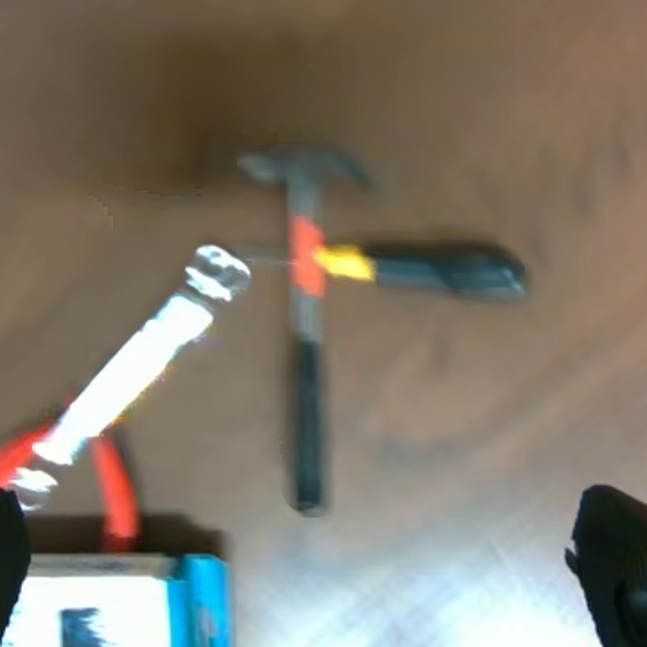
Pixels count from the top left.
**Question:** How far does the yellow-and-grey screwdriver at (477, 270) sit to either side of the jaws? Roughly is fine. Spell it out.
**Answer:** right by nine centimetres

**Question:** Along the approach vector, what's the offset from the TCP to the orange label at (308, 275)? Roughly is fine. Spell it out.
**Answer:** twenty-one centimetres

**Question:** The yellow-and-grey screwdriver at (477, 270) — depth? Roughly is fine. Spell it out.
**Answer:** twenty-nine centimetres

